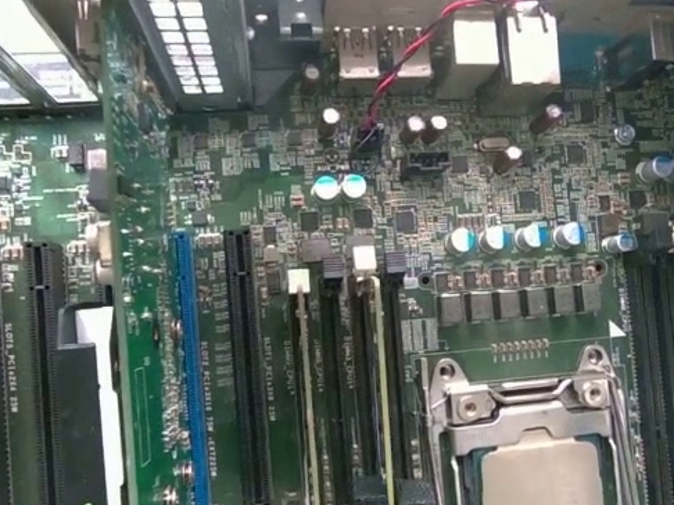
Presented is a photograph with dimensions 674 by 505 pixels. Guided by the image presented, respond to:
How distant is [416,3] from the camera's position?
172 mm

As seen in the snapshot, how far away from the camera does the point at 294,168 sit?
0.193 meters

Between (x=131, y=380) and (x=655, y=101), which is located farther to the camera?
(x=655, y=101)

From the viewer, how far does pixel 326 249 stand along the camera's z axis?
18.8 cm

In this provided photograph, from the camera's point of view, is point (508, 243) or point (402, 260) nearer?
point (402, 260)

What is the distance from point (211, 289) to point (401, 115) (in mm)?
90

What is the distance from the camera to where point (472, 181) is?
0.199 meters

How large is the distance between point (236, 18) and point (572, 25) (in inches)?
4.61

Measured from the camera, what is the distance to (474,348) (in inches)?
7.54

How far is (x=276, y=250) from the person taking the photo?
18.8 cm

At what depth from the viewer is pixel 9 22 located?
13.7 cm

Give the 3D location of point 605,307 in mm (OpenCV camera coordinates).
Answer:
(99, 20, 198)

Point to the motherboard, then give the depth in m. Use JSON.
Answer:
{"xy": [261, 189], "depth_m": 0.191}

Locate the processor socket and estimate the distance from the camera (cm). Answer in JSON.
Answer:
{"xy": [531, 465], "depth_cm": 18.1}

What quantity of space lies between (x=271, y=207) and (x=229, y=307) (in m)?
0.037

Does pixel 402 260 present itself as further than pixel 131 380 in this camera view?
Yes

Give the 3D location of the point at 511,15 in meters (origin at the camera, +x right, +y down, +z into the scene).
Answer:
(0.055, -0.074, 0.175)

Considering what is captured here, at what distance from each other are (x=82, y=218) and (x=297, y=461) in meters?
0.107

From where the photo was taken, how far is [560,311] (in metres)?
0.190
